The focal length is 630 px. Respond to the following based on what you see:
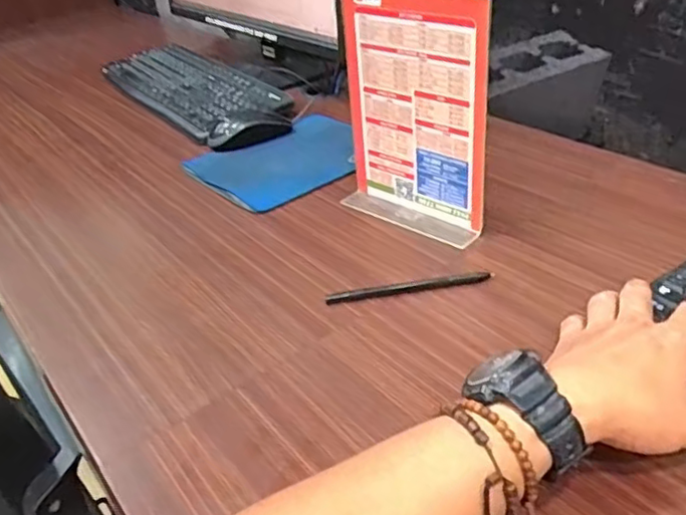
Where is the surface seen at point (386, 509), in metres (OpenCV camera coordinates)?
(0.019, 0.109, 0.278)

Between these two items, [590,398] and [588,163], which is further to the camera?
[588,163]

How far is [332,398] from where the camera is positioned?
1.420 ft

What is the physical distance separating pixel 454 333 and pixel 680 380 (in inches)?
6.56

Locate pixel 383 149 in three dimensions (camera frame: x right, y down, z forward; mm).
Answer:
(40, -107, 623)

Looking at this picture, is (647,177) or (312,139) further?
(312,139)

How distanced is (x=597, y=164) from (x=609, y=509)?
0.422 meters

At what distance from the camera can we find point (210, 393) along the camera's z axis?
1.444 feet

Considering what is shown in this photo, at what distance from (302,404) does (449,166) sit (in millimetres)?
264

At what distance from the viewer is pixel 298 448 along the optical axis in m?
0.399

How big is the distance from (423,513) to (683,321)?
0.702ft

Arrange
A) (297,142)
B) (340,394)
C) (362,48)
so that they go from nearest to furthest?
(340,394)
(362,48)
(297,142)

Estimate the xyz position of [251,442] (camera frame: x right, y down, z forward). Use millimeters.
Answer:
(-58, 116, 404)

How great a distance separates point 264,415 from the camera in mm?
422

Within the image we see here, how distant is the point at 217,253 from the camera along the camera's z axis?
604 millimetres

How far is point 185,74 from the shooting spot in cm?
103.3

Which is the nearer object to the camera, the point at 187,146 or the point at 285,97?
the point at 187,146

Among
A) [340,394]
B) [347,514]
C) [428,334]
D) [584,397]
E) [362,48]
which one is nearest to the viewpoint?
[347,514]

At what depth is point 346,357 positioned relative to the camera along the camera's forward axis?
0.464 m

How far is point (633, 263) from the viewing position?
568 millimetres

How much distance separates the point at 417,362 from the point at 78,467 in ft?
1.401

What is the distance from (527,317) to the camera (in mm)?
494

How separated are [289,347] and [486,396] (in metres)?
0.194
